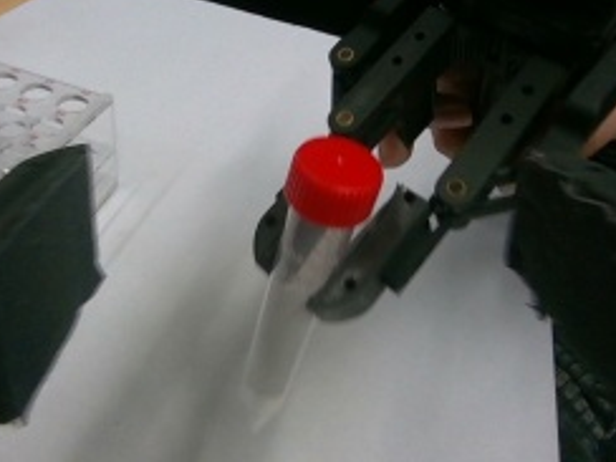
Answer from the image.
will need to grip the red screw cap, how wide is it
Report lengths in meters. Leave out the unit.
0.019

Tell me how far into the scene the red screw cap sits, measured from the camera. Report lengths in meters. Leave out the unit.
0.119

